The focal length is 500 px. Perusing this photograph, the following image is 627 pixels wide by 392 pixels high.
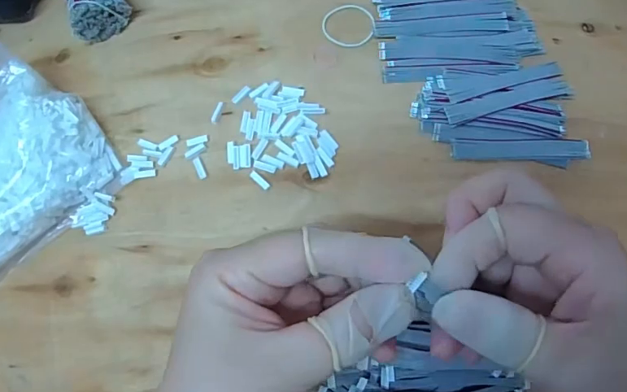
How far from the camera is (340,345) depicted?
159 millimetres

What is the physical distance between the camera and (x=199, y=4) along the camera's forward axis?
0.32 metres

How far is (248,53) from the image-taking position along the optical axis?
0.31 metres

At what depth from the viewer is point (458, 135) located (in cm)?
27.9

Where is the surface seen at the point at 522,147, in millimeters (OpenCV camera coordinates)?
(123, -31, 274)

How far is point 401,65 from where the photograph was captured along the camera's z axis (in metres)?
0.29

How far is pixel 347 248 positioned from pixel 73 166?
0.20 m

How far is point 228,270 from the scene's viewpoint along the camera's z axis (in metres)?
0.18

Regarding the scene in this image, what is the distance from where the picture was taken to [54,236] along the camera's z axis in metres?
0.29

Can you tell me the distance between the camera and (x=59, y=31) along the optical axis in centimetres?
32.8

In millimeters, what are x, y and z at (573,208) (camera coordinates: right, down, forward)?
(154, 1, 266)

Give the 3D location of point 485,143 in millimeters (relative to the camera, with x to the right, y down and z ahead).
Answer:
(100, -32, 276)

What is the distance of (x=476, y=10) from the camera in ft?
0.96

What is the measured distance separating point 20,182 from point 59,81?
91 millimetres
